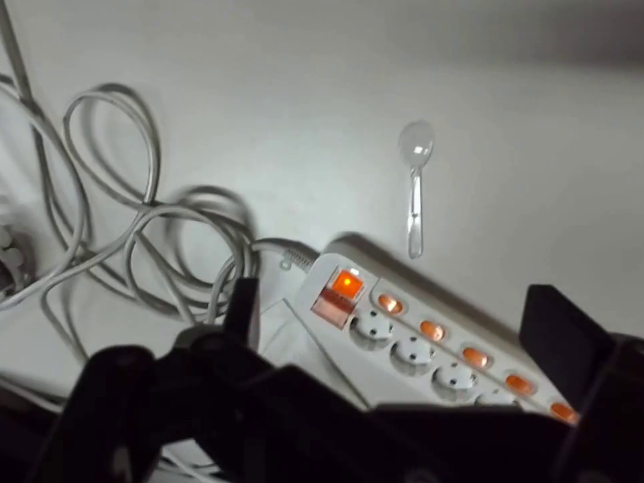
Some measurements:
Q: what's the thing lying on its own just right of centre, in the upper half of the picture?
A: It's a clear plastic spoon.
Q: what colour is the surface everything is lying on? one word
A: White
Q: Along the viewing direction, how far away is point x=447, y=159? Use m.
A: The camera sees point x=447, y=159 at a depth of 0.418m.
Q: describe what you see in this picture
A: A pale surface seen from above with a small transparent utensil, a multi-socket power strip with lit orange switches, and loops of cable on the left, with black gripper parts along the bottom.
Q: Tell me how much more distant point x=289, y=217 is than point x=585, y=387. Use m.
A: The offset in depth of point x=289, y=217 relative to point x=585, y=387 is 0.333m.
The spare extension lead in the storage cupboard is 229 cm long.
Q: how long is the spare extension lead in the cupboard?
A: The spare extension lead is 229 cm long.
